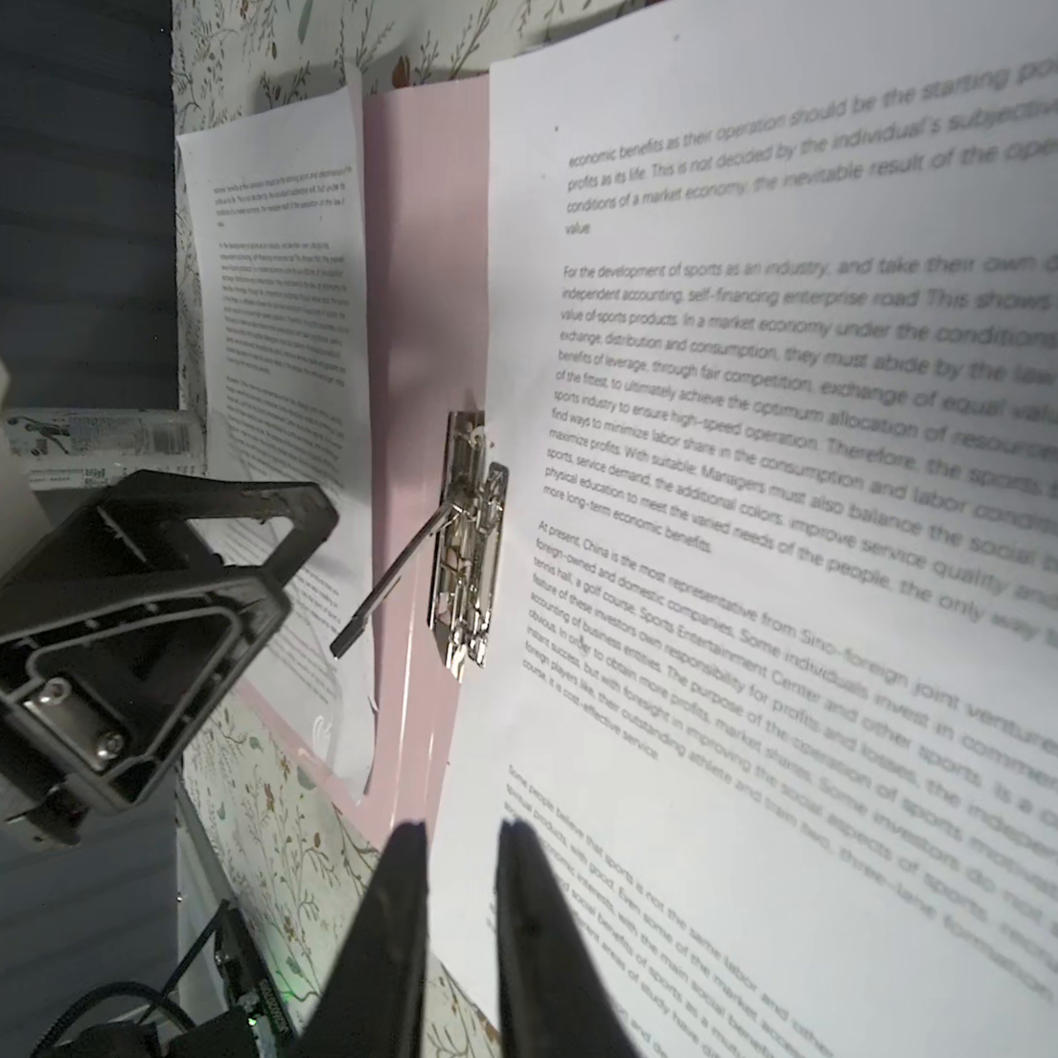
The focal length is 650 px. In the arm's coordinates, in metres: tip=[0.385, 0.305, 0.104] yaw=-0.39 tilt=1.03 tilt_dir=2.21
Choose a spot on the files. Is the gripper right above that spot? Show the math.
Files: pixel (868, 524)
Spot straight below the gripper: (765, 726)
Offset right in the image ≈ 0.022 m
Offset up in the image ≈ 0.044 m
Image right, in the arm's axes = (cos(yaw), sin(yaw)) = (cos(-0.39), sin(-0.39)) = (0.925, -0.380)
Image up, in the arm's axes = (-sin(yaw), cos(yaw)) = (0.380, 0.925)
Move = offset right * image right + offset up * image up = 0.022 * (0.925, -0.380) + 0.044 * (0.380, 0.925) = (0.037, 0.032) m
Target = tip + move = (0.385, 0.305) + (0.037, 0.032) = (0.422, 0.337) m
Distance to move = sqrt(0.037^2 + 0.032^2) = 0.049 m
Lined up (within 0.02 m)? 0.049 >= 0.02, so no
